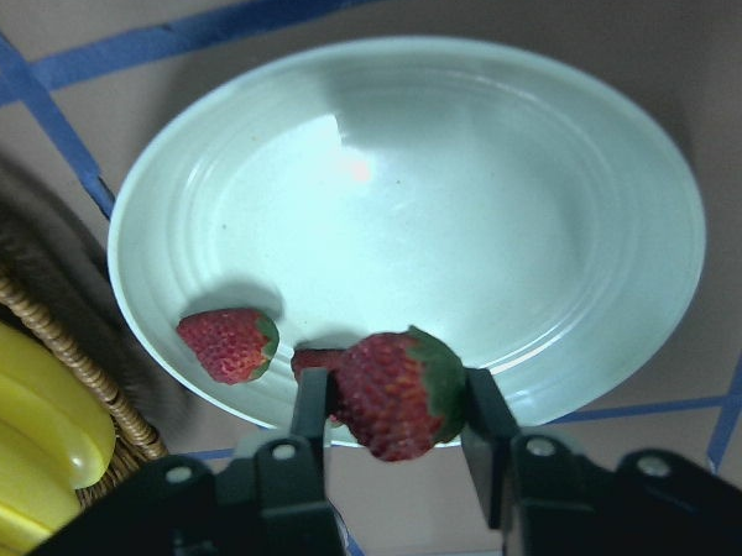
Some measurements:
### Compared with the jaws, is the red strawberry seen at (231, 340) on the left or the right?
left

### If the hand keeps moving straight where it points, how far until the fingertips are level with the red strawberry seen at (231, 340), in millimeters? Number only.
57

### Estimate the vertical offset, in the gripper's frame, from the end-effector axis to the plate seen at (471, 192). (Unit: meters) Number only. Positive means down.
-0.053

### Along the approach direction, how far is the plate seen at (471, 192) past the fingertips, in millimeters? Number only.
44

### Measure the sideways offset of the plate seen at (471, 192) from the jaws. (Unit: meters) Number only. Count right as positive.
0.026

